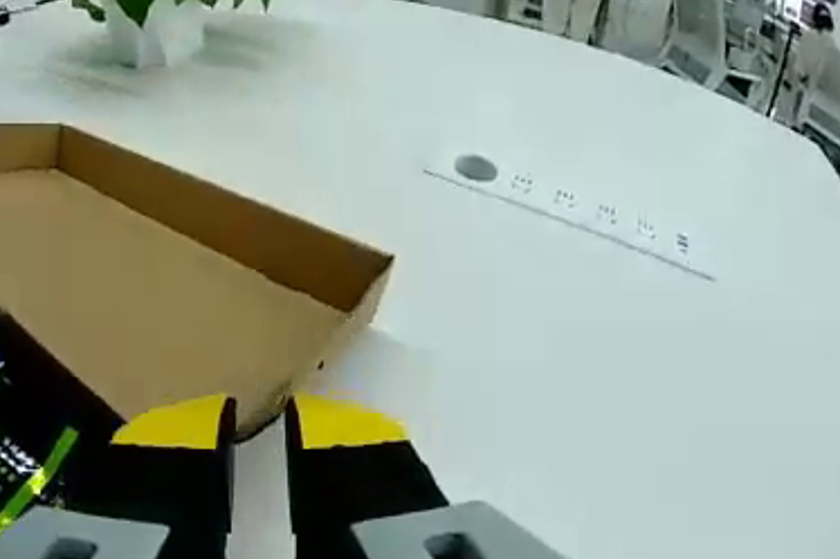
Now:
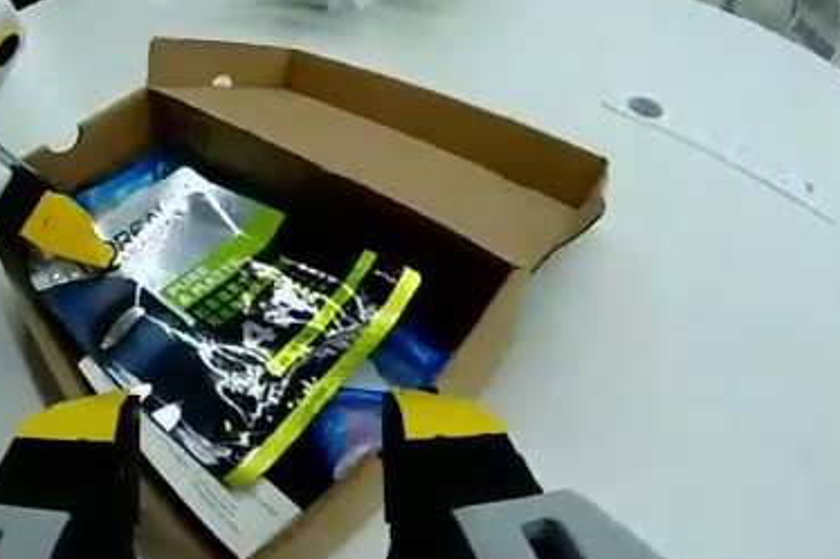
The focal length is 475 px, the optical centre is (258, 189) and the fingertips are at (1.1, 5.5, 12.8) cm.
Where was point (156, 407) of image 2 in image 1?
out of view
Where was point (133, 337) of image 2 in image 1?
out of view
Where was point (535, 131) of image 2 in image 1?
[312, 226]
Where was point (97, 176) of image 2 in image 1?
out of view
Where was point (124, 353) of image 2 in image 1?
out of view
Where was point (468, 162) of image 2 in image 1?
[229, 261]
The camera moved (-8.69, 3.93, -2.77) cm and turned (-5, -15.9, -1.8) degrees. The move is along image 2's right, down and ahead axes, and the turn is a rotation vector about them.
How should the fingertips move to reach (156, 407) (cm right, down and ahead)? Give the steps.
Match in image 1: out of view, so can't triangulate
Estimated depth ≈ 16.8 cm
Right of the camera ≈ -4.0 cm
Down from the camera ≈ 8.5 cm
Offset = (right, down, depth) - fingertips = (-4.0, 8.5, 16.8) - (1.1, 5.5, 12.8) = (-5.1, 3.0, 4.0) cm
Between the fingers? no
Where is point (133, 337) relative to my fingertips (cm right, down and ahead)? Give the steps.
Match in image 1: out of view, so can't triangulate
Estimated depth ≈ 19.5 cm
Right of the camera ≈ -5.5 cm
Down from the camera ≈ 6.5 cm
Offset = (right, down, depth) - fingertips = (-5.5, 6.5, 19.5) - (1.1, 5.5, 12.8) = (-6.6, 1.0, 6.7) cm
Between the fingers? no
